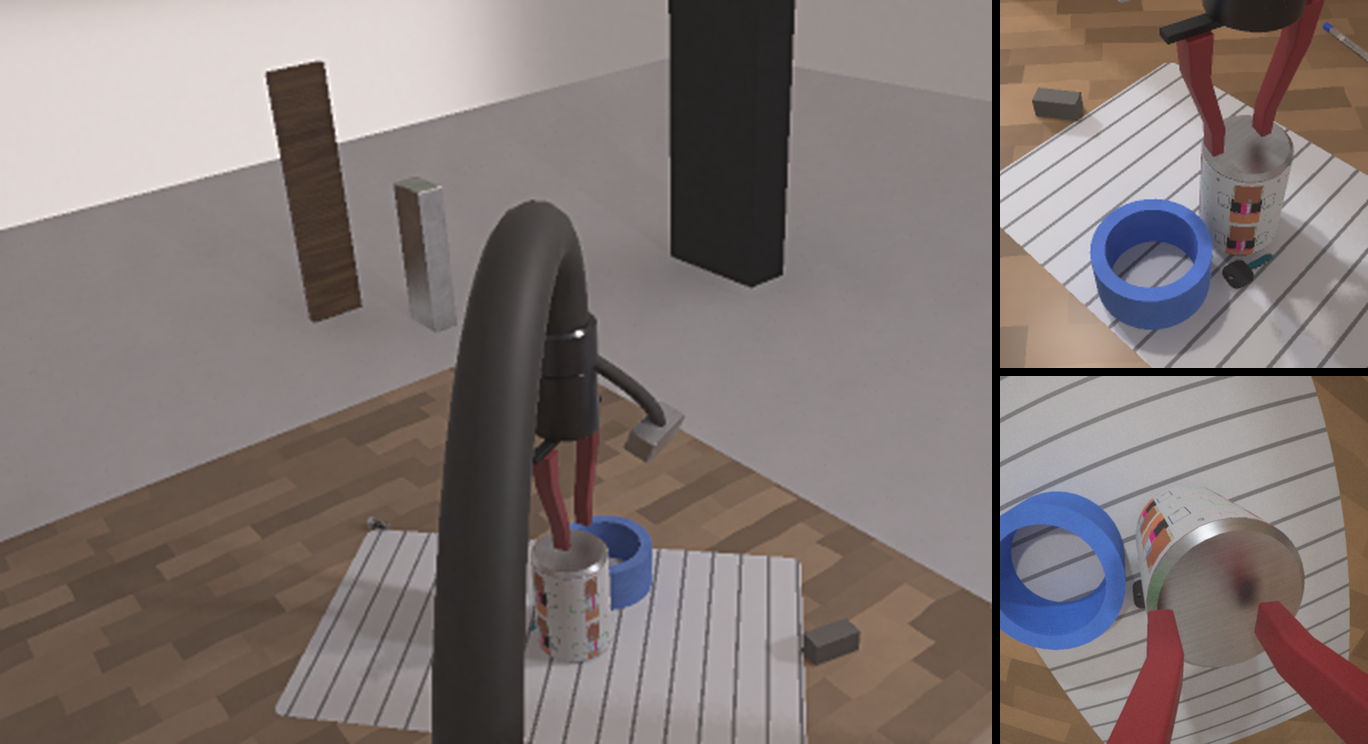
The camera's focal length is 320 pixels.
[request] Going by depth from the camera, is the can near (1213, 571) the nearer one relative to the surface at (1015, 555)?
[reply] Yes
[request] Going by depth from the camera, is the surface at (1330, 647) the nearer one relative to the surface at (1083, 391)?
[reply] No
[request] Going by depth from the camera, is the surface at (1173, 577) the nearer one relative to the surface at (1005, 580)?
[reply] Yes
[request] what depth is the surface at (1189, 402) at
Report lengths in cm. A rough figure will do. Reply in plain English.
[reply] Its depth is about 20 centimeters.
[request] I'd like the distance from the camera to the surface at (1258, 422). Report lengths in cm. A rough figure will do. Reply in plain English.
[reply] Depth: 21 centimeters.
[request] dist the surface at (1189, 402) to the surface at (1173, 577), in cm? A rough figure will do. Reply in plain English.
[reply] About 14 centimeters.
